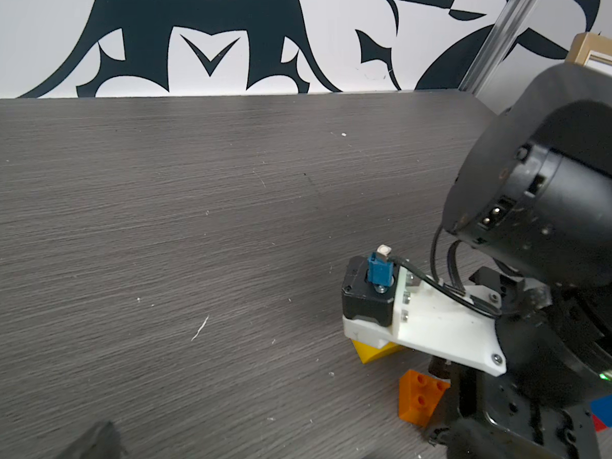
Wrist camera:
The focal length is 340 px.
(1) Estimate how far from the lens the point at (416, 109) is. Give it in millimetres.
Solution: The point at (416, 109) sits about 678 millimetres away.
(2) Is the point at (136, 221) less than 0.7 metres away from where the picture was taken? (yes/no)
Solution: yes
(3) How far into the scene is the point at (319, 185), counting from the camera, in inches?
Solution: Somewhere near 17.5 inches.
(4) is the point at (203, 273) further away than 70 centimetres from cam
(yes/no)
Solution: no
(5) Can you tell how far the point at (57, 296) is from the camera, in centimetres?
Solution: Estimated at 25.6 centimetres.
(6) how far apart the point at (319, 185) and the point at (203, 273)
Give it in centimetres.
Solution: 19.6 centimetres
